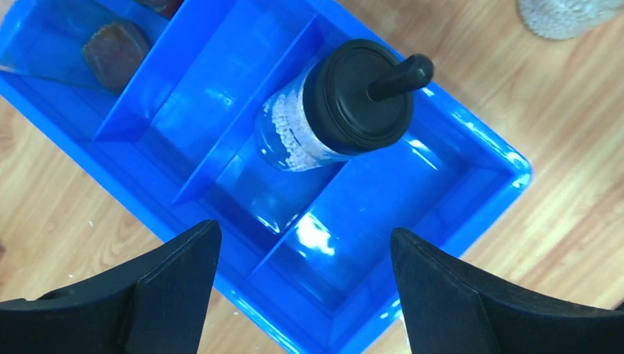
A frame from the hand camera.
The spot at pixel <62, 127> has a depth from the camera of 26 cm.
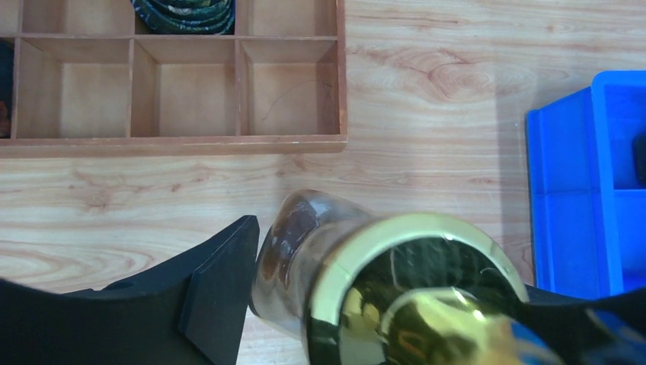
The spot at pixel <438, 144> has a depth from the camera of 32 cm.
